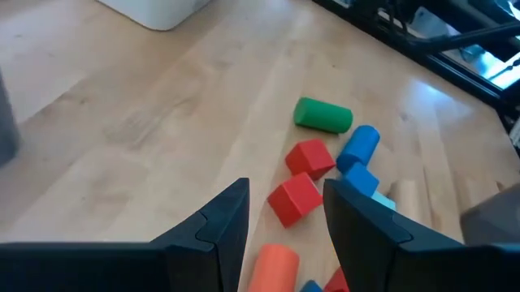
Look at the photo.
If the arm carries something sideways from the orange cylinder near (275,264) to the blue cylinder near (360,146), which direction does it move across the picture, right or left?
Right
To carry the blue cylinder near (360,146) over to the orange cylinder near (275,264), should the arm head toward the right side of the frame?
No
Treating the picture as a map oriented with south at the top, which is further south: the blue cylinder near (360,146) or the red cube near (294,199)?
The blue cylinder
